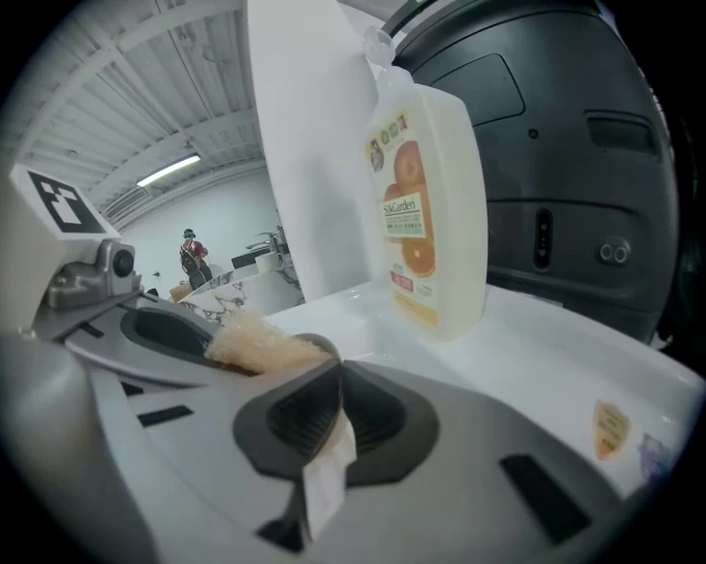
Camera distance of the spot at (435, 207)?
About 10.3 cm
Tell me which of the spot at (396, 290) and the spot at (362, 239) sits nearer to the lens.
The spot at (396, 290)
Is the spot at (267, 209) more distant from the camera than 500 cm?
No
What's the z-distance of the spot at (293, 204) from the camera?
About 23.8 cm
Distance of the spot at (469, 295) from camera < 20 cm?
Yes
Camera-to-spot at (402, 353) range?
About 17.9 cm
